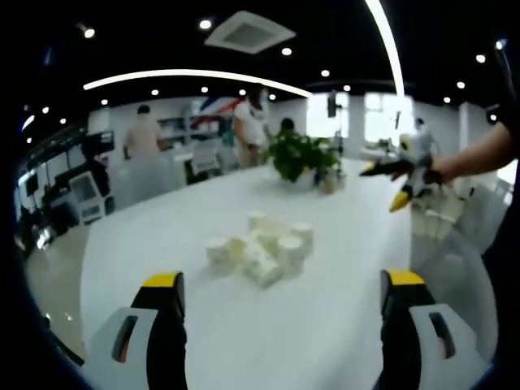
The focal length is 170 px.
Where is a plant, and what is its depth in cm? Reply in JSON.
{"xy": [296, 153], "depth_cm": 74.8}
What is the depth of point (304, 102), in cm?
538.0
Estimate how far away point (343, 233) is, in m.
0.517
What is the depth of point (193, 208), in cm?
71.3
